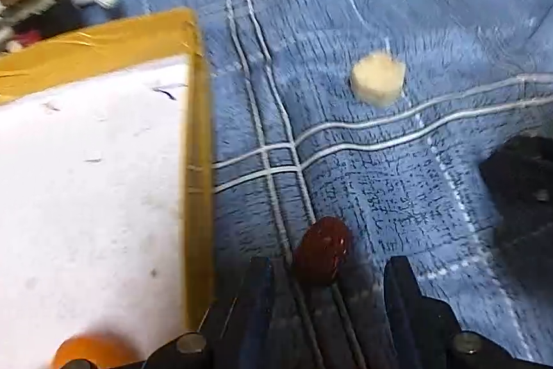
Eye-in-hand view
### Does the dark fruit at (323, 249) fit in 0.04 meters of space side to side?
yes

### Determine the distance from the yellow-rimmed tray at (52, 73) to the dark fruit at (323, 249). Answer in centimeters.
21.7 centimeters

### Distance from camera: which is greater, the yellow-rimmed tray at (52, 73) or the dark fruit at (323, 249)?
the yellow-rimmed tray

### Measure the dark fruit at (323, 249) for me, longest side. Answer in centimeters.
3.1 centimeters

